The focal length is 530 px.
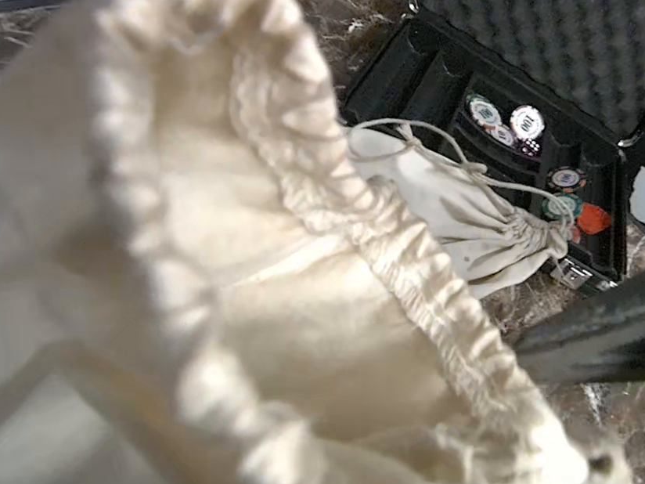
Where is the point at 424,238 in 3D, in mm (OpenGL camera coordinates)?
(23, 1, -112)

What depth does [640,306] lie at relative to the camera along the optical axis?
97 millimetres

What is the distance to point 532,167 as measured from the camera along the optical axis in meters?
0.511

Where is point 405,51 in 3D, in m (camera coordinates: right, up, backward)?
(0.092, 0.197, -0.562)

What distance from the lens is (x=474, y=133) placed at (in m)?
0.518

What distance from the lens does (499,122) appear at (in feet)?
1.787

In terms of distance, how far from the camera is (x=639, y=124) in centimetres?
53.5

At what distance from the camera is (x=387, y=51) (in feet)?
1.751

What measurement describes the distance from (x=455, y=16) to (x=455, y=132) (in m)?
0.151

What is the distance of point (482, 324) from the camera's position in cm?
10.8

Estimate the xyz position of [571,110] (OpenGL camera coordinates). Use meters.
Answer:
(0.287, 0.144, -0.555)

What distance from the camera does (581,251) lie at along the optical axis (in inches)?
16.79

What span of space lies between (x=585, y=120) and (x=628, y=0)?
13.0 cm

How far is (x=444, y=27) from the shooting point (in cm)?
56.4
